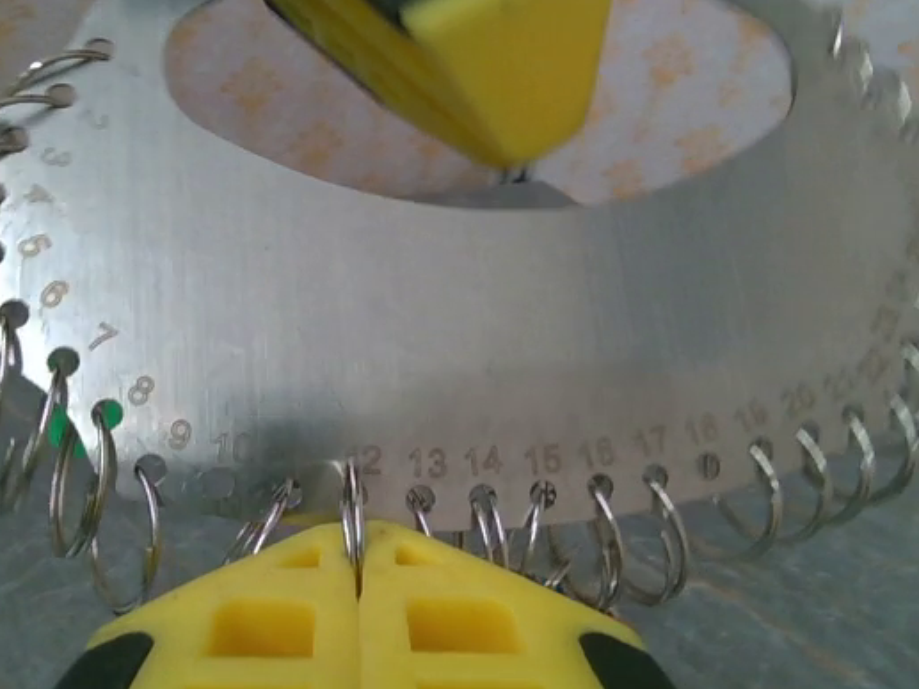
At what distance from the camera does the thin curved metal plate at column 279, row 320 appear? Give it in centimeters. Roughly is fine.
11 centimeters
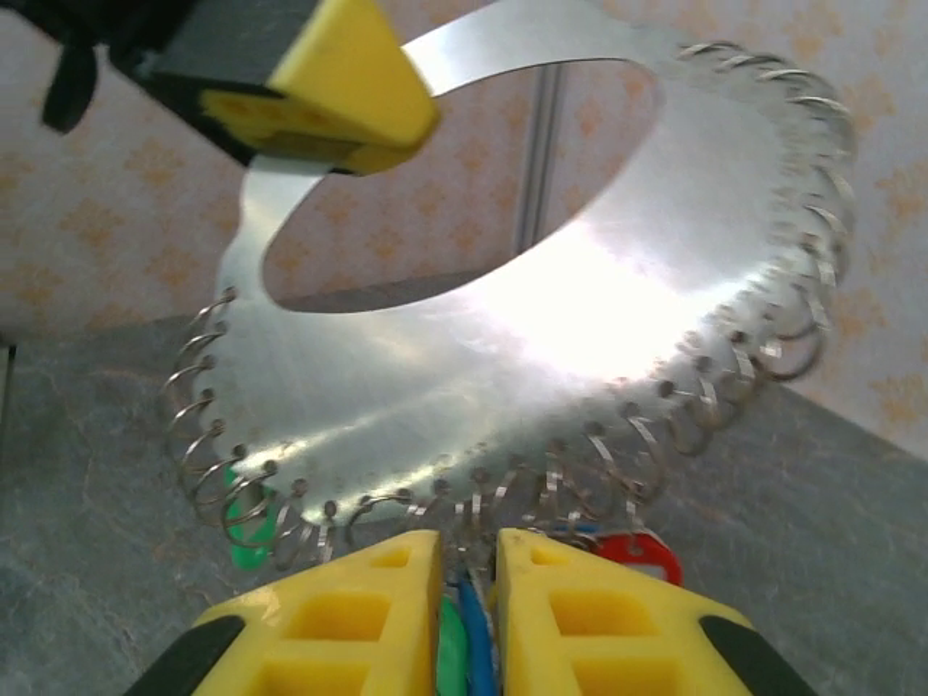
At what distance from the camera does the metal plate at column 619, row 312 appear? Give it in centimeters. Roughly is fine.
13 centimeters
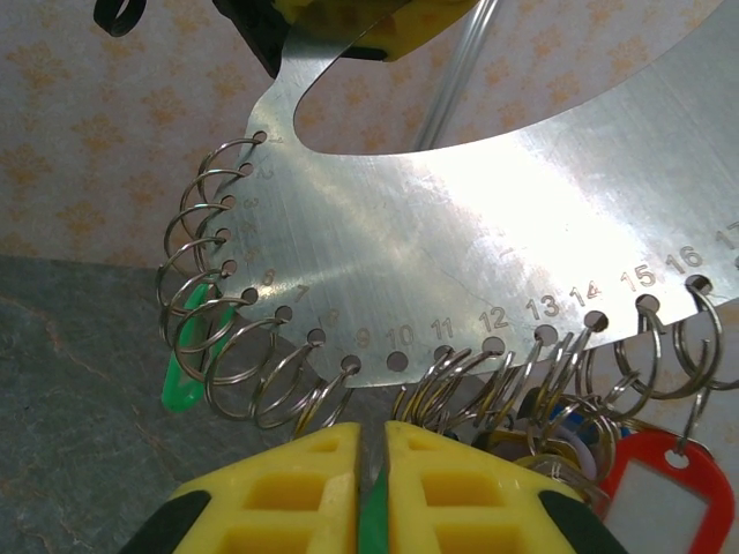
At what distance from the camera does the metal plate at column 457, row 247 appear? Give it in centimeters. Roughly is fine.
10 centimeters
